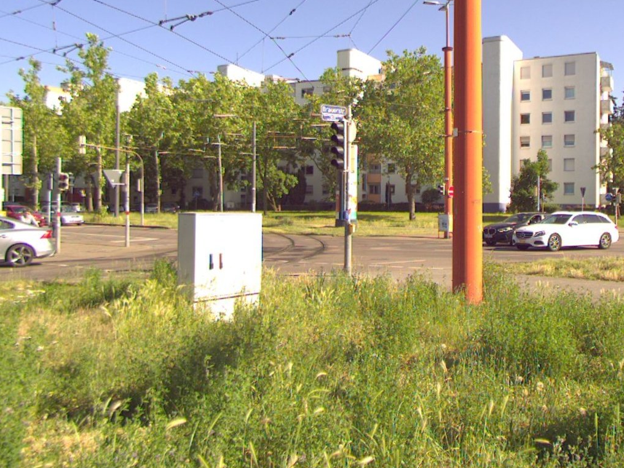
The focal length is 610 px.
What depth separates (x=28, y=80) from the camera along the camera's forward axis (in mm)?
53107

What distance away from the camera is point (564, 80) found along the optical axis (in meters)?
69.3

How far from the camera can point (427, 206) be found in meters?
74.0

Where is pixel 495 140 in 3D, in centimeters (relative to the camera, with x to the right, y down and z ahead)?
(2181, -1066, 6993)

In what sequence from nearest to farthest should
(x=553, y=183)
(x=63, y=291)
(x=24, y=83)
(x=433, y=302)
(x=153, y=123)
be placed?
1. (x=433, y=302)
2. (x=63, y=291)
3. (x=24, y=83)
4. (x=153, y=123)
5. (x=553, y=183)

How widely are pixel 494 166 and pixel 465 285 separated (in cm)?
6500

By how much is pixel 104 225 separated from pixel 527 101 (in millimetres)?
53337

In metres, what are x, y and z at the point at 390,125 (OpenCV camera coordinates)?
(7.01, -9.23, 52.82)

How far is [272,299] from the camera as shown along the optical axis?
8.49 meters

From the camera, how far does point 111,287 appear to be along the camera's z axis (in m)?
9.14

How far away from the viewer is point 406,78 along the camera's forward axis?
55583 millimetres

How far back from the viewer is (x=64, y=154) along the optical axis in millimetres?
80668

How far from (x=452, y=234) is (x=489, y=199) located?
64.9 meters

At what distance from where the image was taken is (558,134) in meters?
69.9

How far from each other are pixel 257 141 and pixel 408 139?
18556mm

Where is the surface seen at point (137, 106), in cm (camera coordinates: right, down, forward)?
(-1720, -1227, 6135)

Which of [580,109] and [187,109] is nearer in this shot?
[187,109]

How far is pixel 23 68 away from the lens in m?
52.7

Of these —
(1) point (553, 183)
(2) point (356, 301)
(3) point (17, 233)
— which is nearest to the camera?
(2) point (356, 301)

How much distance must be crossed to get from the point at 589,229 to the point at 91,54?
38455 mm

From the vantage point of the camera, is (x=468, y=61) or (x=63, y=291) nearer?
(x=468, y=61)

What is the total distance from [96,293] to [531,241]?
18.5 m

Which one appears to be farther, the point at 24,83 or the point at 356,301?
the point at 24,83
